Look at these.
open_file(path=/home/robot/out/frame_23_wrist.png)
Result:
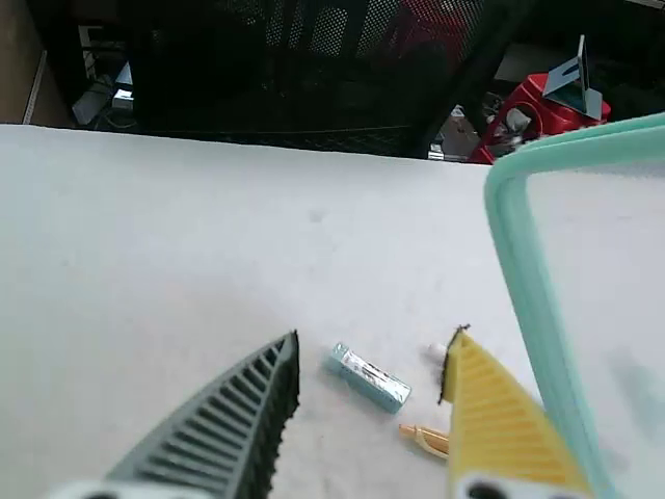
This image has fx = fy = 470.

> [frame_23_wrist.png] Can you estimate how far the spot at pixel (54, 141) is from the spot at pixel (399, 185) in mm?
319
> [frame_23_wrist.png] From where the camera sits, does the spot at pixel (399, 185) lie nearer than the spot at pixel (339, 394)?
no
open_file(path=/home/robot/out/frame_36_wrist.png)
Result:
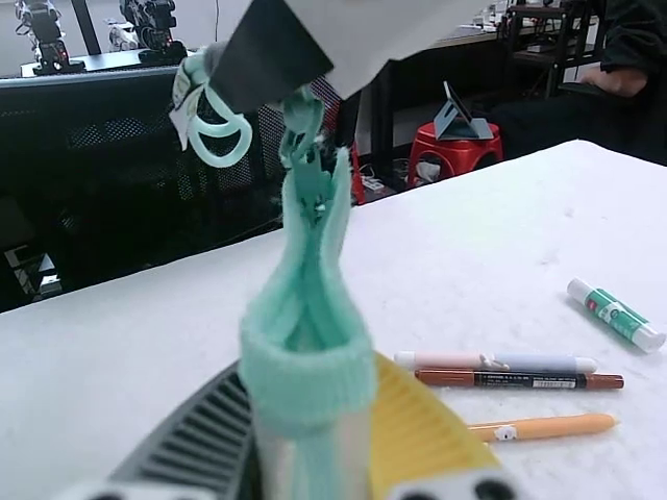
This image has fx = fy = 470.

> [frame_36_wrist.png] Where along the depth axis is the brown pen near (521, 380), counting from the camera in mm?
325
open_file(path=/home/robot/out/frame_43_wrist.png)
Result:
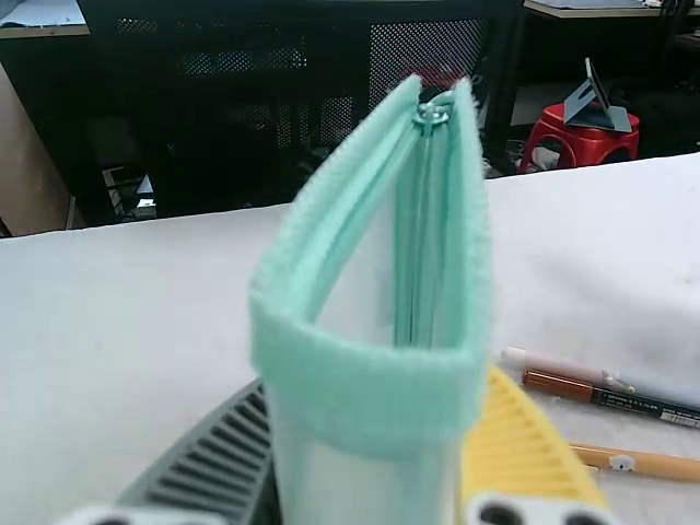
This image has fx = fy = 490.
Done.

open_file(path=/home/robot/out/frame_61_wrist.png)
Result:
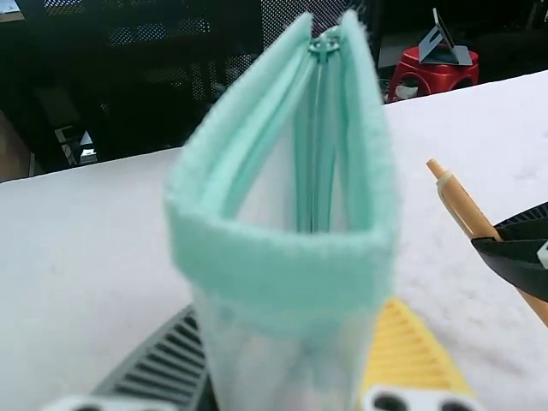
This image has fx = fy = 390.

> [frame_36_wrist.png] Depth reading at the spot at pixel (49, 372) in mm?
370
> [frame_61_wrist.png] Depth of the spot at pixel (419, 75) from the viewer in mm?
1760
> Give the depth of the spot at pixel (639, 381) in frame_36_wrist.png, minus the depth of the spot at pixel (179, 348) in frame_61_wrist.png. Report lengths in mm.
206
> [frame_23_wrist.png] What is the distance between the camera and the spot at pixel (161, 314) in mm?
325
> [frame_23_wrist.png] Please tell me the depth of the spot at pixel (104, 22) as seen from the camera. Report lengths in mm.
1479
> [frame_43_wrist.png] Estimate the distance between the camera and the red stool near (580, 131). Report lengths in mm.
1749
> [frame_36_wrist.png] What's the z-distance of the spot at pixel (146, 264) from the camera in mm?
661
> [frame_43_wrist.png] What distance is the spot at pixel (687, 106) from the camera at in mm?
1677
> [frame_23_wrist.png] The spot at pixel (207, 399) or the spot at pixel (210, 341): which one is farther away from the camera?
spot at pixel (210, 341)
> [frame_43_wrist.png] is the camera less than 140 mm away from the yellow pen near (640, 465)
no
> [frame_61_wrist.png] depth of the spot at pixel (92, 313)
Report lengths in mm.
290
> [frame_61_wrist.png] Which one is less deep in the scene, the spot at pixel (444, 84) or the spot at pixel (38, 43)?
spot at pixel (38, 43)
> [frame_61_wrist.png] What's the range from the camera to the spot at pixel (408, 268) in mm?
313
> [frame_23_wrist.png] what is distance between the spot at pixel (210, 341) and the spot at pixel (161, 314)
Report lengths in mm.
40
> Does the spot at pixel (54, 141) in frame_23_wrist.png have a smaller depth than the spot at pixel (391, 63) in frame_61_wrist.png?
yes
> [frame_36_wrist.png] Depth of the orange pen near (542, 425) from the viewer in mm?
290
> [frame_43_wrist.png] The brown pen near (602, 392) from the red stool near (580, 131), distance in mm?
1679
